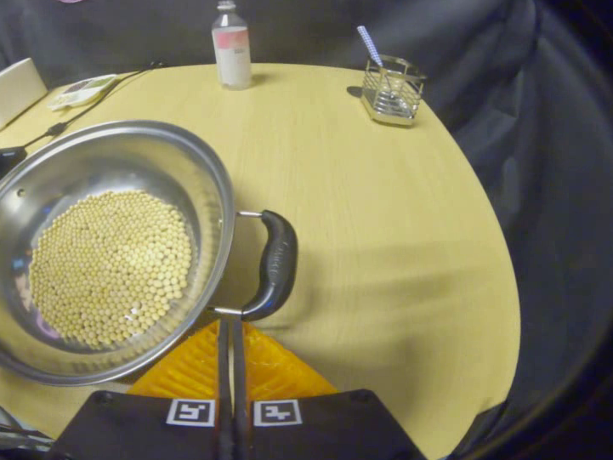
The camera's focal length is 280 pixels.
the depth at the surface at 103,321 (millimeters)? 176 millimeters
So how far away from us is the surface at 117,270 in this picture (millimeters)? 210 millimeters
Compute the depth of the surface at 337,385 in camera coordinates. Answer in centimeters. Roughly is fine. 19 centimeters
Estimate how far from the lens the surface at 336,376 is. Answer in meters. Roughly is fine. 0.19 meters
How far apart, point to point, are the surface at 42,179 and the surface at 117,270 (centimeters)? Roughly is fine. 16 centimeters
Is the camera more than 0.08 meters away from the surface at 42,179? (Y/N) Y
